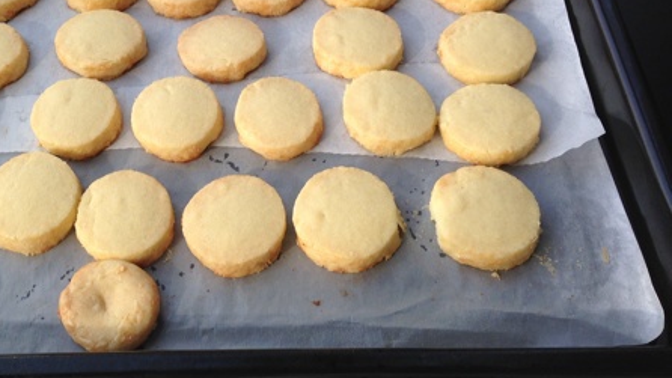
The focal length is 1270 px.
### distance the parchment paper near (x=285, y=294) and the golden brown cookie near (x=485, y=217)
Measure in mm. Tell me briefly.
approx 99 mm

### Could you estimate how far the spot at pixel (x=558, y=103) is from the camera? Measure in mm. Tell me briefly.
Roughly 638 mm.

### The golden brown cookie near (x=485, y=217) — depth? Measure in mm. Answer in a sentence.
It's 589 mm away.

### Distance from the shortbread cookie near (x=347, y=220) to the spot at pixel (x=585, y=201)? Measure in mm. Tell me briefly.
Estimated: 113 mm.

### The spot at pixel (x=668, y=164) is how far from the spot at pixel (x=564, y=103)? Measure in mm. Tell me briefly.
approx 78 mm

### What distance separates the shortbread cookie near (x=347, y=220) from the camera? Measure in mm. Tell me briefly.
Depth: 594 mm.

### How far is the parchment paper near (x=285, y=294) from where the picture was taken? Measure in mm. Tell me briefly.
Around 591 mm.

